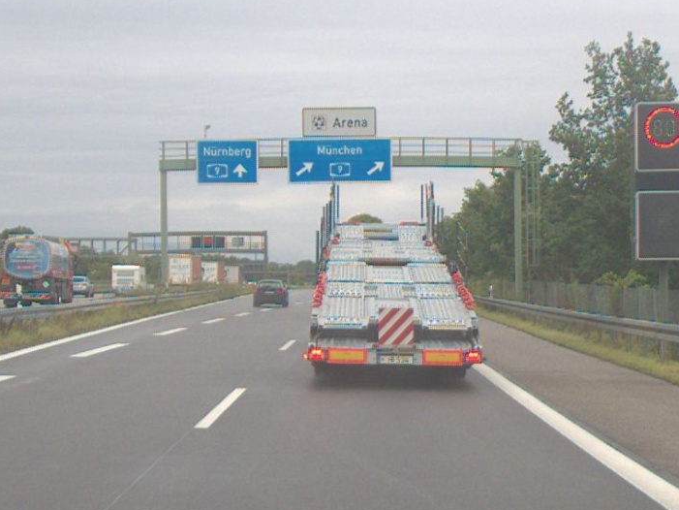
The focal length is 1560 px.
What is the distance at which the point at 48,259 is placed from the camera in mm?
76145

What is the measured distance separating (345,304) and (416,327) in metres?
2.40

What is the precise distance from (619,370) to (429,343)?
707 centimetres

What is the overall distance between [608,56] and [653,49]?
264 cm

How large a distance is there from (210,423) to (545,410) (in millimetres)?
4426

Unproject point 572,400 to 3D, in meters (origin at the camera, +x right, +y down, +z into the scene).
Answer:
(3.11, 1.85, 20.71)

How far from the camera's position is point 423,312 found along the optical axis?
21387mm

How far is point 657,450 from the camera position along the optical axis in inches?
578

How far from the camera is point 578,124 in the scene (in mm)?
69106

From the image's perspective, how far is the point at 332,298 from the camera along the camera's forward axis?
984 inches

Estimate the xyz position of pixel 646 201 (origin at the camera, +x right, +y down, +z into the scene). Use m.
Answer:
(7.44, -1.24, 37.73)

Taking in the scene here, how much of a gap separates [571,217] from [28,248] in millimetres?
26885

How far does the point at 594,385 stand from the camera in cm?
2398

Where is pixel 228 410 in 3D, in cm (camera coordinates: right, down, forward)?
(-131, 175, 1838)

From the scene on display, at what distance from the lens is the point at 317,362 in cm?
2173

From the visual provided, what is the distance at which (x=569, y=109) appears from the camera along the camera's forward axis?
69041 mm

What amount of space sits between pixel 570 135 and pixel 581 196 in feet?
9.60

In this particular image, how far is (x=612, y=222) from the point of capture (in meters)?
67.8

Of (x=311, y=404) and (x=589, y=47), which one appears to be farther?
(x=589, y=47)
